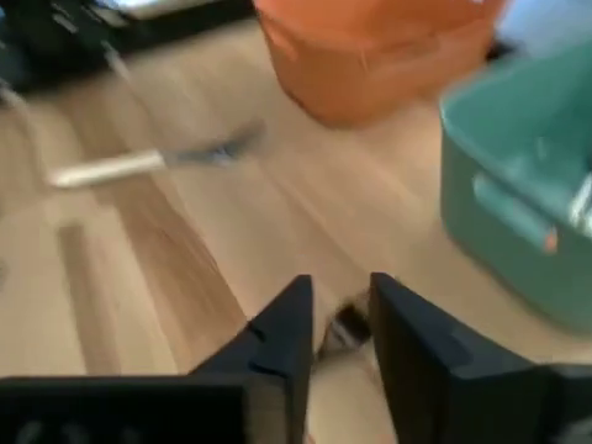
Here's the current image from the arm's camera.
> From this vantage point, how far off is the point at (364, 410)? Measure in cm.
19.1
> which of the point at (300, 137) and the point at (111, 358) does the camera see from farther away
point at (300, 137)
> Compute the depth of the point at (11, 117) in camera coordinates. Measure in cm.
38.9
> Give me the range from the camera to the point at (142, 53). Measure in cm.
45.3
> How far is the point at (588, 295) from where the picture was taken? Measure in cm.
17.7
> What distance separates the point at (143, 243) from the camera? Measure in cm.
27.0
